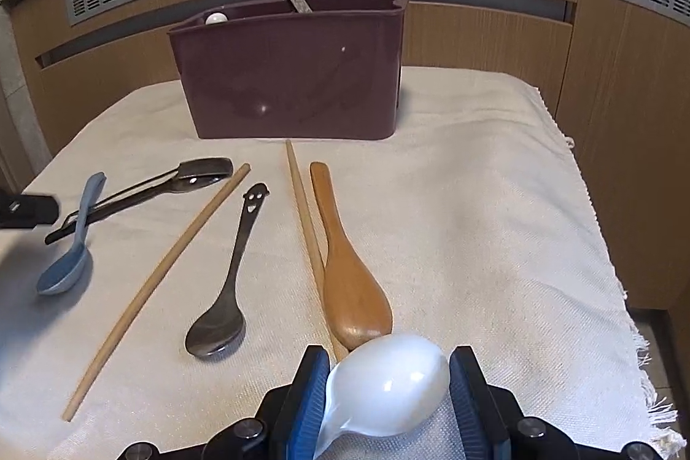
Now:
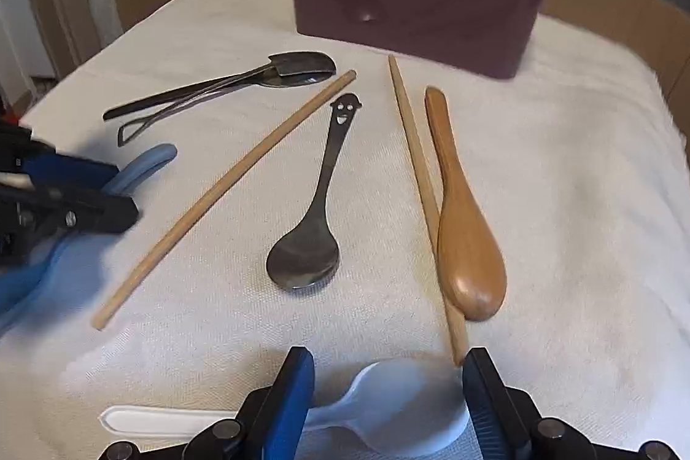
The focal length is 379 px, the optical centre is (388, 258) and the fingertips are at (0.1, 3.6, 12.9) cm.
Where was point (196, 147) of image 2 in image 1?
[124, 256]
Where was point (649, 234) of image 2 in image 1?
[537, 235]
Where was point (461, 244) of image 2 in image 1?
[341, 293]
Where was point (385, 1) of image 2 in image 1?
[269, 93]
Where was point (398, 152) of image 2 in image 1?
[292, 227]
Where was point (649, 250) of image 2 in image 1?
[538, 249]
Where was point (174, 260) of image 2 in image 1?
[121, 352]
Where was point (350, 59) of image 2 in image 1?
[248, 153]
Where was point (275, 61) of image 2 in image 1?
[181, 168]
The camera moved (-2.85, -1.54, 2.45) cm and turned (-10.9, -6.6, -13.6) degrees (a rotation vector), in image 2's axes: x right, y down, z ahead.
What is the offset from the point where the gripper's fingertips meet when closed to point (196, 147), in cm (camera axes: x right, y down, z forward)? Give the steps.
In image 1: (124, 256)
Lens distortion: too large to triangulate
Depth by eye: about 19.4 cm
Right of the camera: about -11.2 cm
Down from the camera: about -6.4 cm
Offset = (right, down, depth) - fingertips = (-11.2, -6.4, 19.4) - (0.1, 3.6, 12.9) = (-11.3, -10.0, 6.5) cm
Is that point where the fingertips would close? no
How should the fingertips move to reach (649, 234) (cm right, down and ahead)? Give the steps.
In image 1: (537, 235)
Lens distortion: too large to triangulate
Depth by eye: about 17.6 cm
Right of the camera: about 14.7 cm
Down from the camera: about -1.3 cm
Offset = (right, down, depth) - fingertips = (14.7, -1.3, 17.6) - (0.1, 3.6, 12.9) = (14.6, -4.9, 4.7) cm
Is that point where the fingertips would close? no
